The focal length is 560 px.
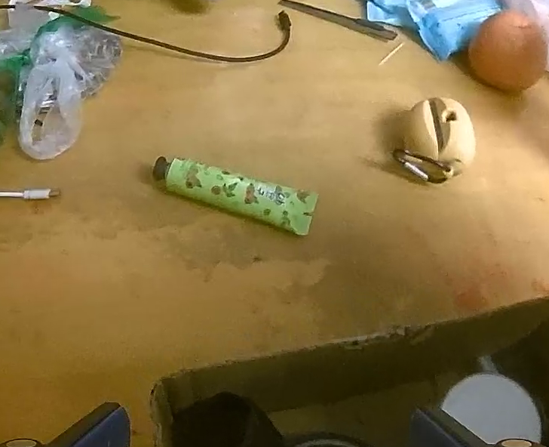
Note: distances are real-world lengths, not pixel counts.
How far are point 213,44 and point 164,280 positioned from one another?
0.785ft

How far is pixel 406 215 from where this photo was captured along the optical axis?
365 mm

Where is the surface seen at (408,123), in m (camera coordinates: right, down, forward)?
(0.094, -0.072, 0.387)

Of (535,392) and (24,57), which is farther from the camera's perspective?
(24,57)

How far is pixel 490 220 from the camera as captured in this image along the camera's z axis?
0.371 m

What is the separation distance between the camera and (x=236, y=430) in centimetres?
21.3

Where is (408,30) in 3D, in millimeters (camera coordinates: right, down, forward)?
(128, -188, 513)

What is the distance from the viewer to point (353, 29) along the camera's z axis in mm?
500

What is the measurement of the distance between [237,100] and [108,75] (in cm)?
10.8

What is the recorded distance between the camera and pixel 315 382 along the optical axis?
0.833ft

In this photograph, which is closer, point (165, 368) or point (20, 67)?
point (165, 368)

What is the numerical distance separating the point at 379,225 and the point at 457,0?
28.1 centimetres

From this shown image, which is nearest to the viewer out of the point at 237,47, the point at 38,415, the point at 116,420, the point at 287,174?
the point at 116,420

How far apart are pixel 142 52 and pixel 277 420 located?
0.326 m

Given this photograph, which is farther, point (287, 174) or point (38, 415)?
point (287, 174)

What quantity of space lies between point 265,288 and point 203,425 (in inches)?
4.50

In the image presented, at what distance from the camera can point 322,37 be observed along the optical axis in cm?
48.9

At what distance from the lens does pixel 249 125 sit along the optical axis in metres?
0.403

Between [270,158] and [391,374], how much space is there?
0.578 feet

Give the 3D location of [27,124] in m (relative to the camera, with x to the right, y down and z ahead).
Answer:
(-0.170, -0.072, 0.362)

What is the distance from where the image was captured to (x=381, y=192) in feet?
1.232

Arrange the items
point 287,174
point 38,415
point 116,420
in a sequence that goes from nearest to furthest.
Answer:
point 116,420, point 38,415, point 287,174

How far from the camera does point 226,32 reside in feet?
1.575
